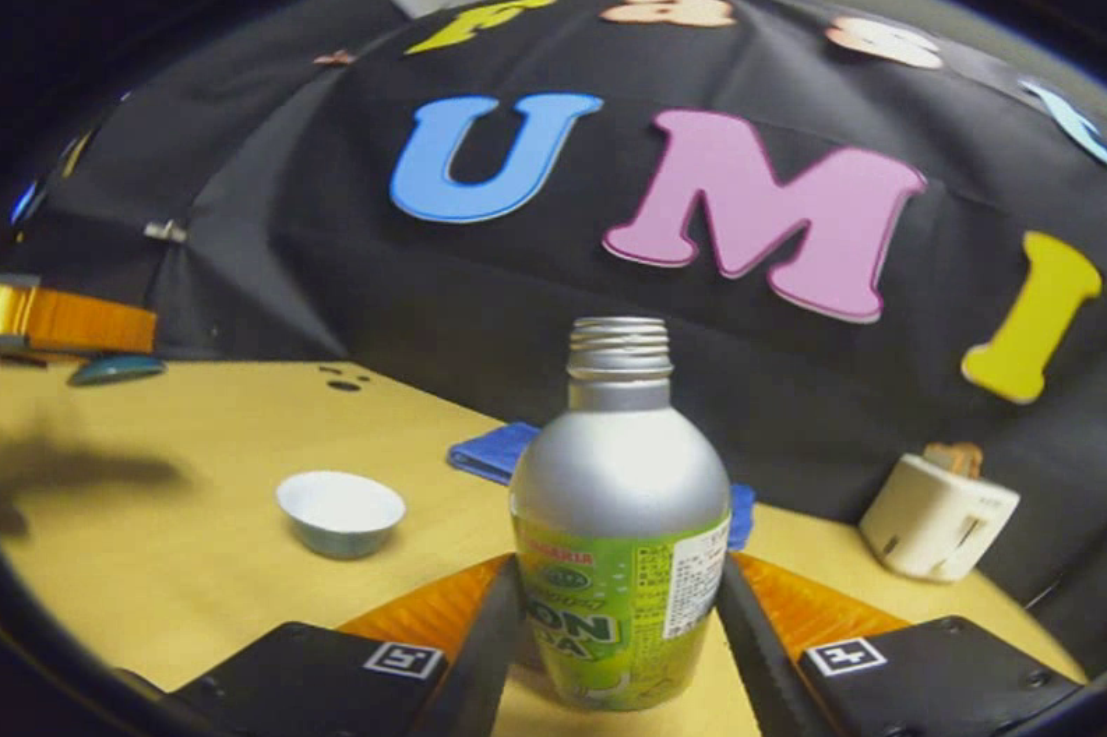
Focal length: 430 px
Determine the physical width of the bottle. I need it in meters. Number only.
0.063
